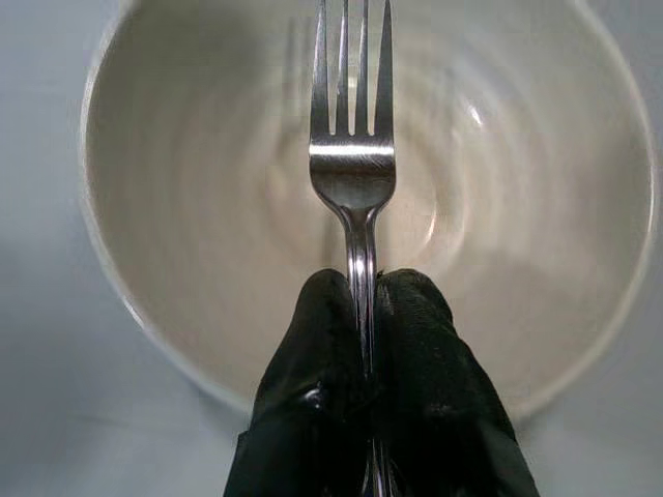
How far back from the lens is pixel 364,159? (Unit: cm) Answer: 12.1 cm
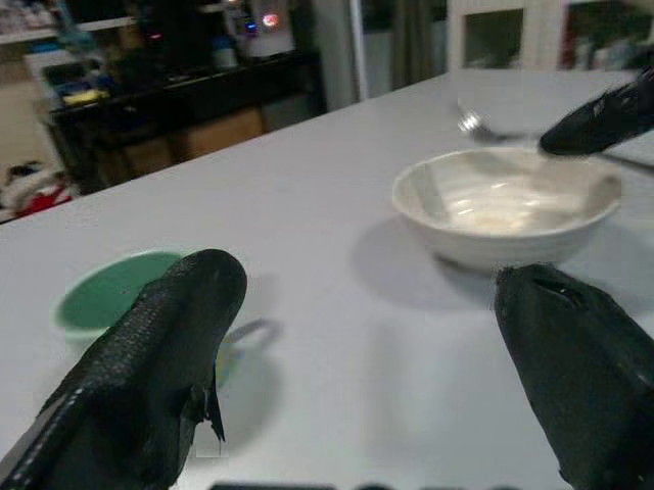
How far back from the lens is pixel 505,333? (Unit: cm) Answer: 9.7 cm
